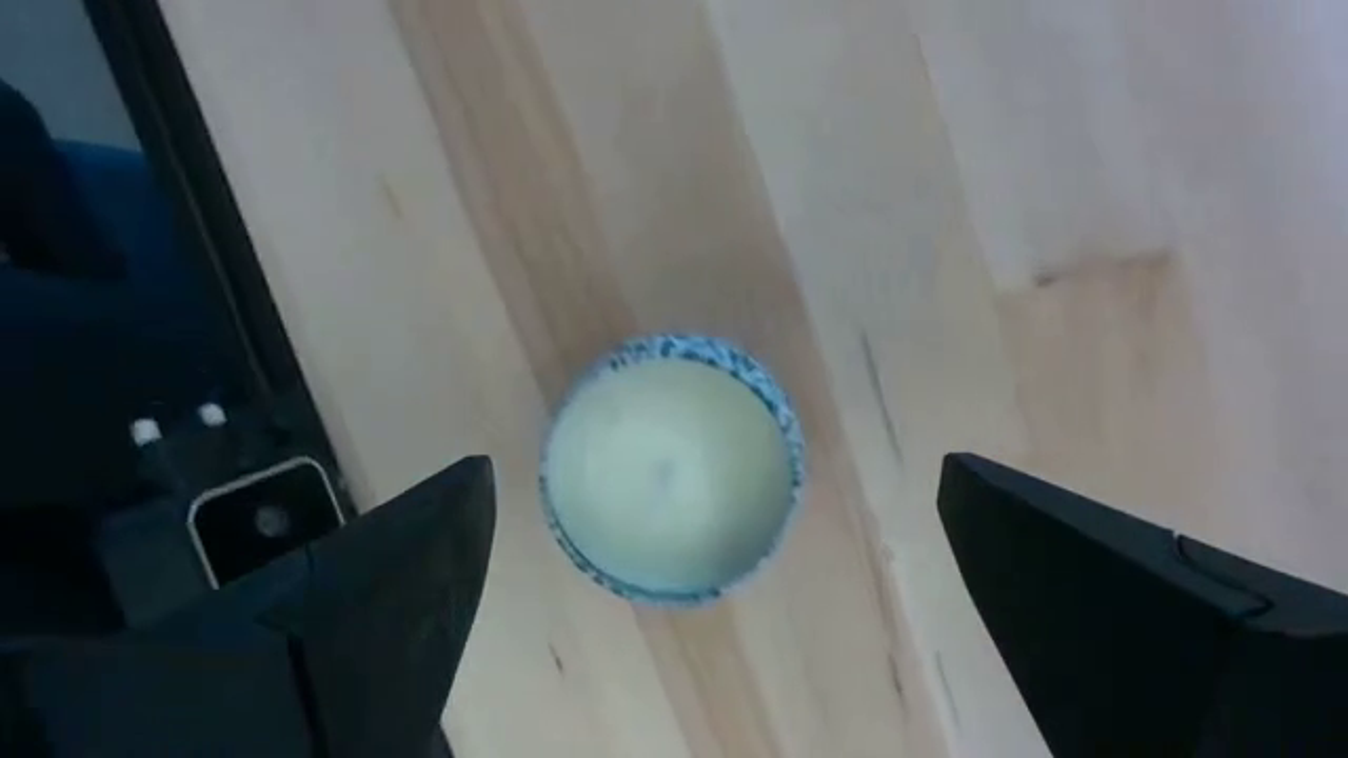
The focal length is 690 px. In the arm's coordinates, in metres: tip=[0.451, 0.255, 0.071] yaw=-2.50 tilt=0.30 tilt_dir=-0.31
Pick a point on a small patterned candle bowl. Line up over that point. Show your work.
Small patterned candle bowl: pixel (672, 468)
Going straight down, the gripper lands at: (755, 439)
Gap right in the picture: about -0.018 m
Gap up in the picture: about -0.007 m
Picture right, in the arm's axes = (cos(yaw), sin(yaw)) = (cos(-2.50), sin(-2.50)) = (-0.801, -0.598)
Picture up, in the arm's axes = (-sin(yaw), cos(yaw)) = (0.598, -0.801)
Move = gap right * picture right + gap up * picture up = -0.018 * (-0.801, -0.598) + (-0.007) * (0.598, -0.801) = (0.010, 0.016) m
Target = tip + move = (0.451, 0.255) + (0.010, 0.016) = (0.461, 0.271) m
Distance to move = sqrt(0.010^2 + 0.016^2) = 0.019 m
Lined up before moving (within 0.02 m)? 0.019 < 0.02, so yes
